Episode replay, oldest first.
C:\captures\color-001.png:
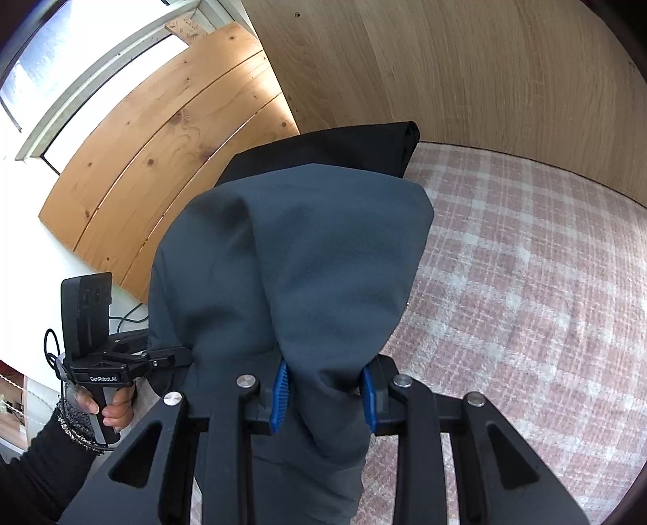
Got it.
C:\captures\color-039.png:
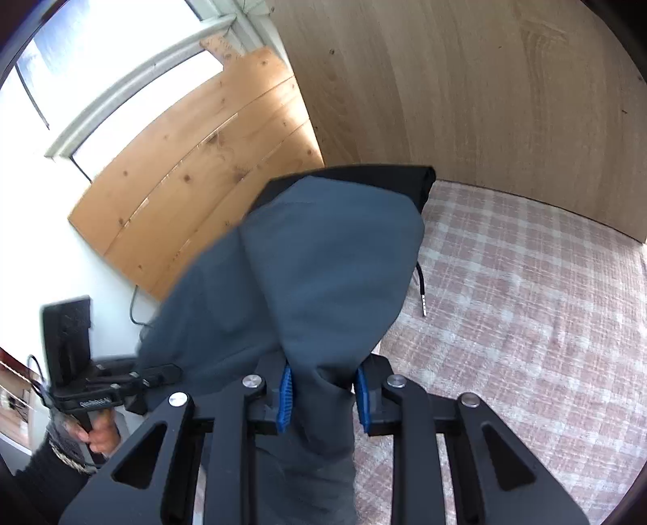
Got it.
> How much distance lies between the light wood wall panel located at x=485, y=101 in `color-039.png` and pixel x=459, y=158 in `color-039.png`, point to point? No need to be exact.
Around 4 inches
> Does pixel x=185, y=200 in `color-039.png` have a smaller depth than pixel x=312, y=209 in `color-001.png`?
No
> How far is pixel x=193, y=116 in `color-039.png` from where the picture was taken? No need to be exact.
Around 12 inches
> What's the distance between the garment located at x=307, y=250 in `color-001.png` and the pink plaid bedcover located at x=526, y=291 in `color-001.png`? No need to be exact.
Around 6 inches
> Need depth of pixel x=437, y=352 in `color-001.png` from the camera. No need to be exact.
Around 6 inches
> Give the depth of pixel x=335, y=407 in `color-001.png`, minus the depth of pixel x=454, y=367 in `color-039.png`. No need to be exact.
-3 inches
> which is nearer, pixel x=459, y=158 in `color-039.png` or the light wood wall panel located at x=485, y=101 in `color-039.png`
The light wood wall panel located at x=485, y=101 in `color-039.png`
